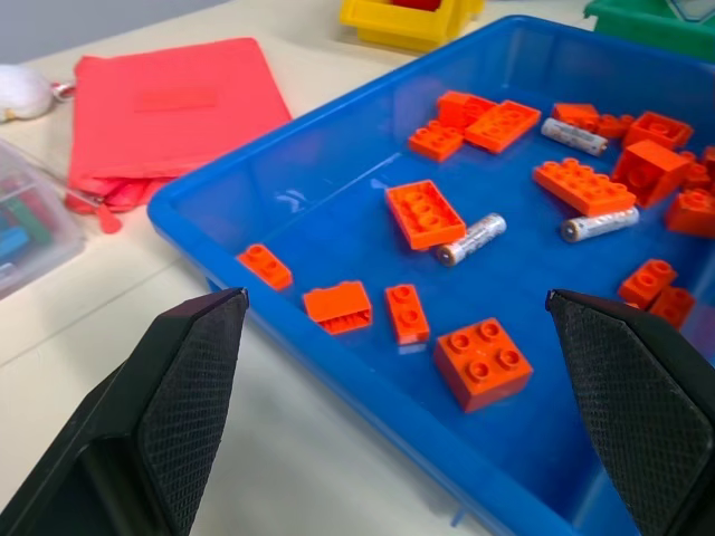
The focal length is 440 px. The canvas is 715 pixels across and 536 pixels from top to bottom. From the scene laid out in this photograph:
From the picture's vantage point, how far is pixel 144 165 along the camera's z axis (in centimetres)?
30.2

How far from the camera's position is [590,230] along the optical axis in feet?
0.851

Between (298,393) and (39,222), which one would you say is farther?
(39,222)

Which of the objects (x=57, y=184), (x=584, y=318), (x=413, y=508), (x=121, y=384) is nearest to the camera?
(x=121, y=384)

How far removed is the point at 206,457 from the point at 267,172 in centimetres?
20.0

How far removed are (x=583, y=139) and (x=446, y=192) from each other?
0.118m

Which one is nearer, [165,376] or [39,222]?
[165,376]

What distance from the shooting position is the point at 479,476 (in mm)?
123

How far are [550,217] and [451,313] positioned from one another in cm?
10.5

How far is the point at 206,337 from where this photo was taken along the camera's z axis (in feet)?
0.258

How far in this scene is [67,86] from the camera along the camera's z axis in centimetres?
40.9

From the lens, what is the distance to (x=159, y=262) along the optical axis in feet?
0.904

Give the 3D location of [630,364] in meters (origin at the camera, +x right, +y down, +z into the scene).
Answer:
(0.046, 0.016, 0.073)

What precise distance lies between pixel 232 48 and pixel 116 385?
456 mm

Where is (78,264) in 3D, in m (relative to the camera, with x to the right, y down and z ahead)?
(-0.177, -0.004, 0.278)

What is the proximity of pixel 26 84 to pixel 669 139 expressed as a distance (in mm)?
531

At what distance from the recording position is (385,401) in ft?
0.460

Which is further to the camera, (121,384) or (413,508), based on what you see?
(413,508)

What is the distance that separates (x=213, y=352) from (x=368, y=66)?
0.441 meters

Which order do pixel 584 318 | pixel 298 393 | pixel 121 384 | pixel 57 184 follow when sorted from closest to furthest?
pixel 121 384 < pixel 584 318 < pixel 298 393 < pixel 57 184

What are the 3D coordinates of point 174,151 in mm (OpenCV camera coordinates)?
(-131, -87, 316)

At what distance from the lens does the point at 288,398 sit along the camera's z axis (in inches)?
8.25

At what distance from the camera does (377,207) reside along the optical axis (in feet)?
0.963
